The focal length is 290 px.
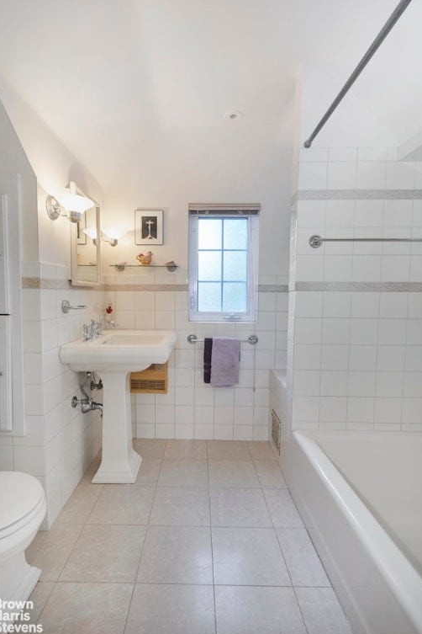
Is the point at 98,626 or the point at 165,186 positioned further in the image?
the point at 165,186

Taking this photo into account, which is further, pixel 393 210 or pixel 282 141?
pixel 282 141

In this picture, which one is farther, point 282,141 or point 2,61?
point 282,141

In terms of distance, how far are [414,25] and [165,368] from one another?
8.07ft

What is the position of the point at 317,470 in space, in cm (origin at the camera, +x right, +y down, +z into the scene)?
(52, 75, 140)

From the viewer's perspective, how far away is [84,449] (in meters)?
2.01

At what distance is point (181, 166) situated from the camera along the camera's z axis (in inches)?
87.9

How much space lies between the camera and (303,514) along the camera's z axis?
158cm

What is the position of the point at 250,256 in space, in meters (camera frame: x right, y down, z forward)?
(0.34, -0.52, 2.44)

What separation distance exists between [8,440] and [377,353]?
2.12 m

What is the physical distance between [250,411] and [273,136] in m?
2.17

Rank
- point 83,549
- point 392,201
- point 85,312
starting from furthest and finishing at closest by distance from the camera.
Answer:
point 85,312
point 392,201
point 83,549

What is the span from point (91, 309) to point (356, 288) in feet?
5.92

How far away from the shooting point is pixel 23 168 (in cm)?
140

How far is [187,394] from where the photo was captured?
247 centimetres

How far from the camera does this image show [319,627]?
1.08 meters

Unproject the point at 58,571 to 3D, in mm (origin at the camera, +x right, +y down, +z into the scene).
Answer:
(-678, 1127, 1285)

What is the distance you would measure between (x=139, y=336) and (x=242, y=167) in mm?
1546

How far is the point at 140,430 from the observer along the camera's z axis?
98.5 inches

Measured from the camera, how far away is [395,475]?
5.20 ft

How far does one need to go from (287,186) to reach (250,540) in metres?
2.36

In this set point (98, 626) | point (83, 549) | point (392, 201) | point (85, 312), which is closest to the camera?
point (98, 626)

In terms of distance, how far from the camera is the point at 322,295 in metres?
1.70
